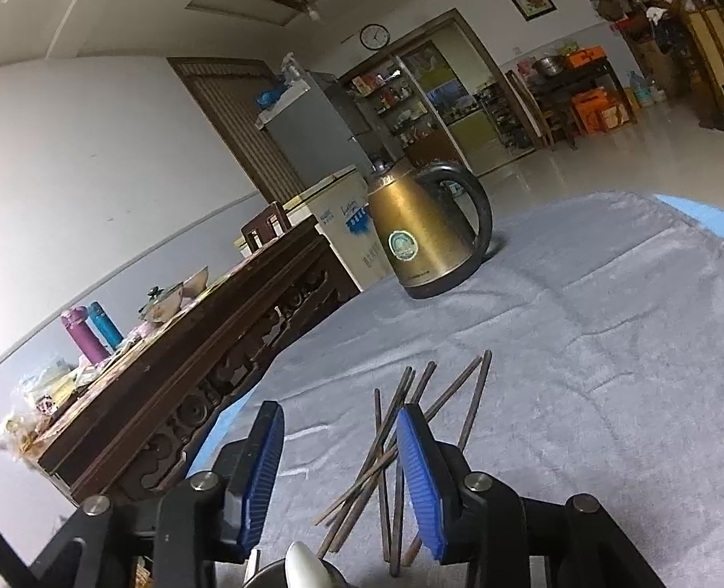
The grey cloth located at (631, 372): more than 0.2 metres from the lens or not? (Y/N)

Y

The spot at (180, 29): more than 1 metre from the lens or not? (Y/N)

Y

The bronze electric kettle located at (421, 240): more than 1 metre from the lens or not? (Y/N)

N

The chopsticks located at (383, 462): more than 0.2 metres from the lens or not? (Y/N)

Y

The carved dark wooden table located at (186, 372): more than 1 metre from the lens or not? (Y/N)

N

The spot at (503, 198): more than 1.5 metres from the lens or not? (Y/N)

Y

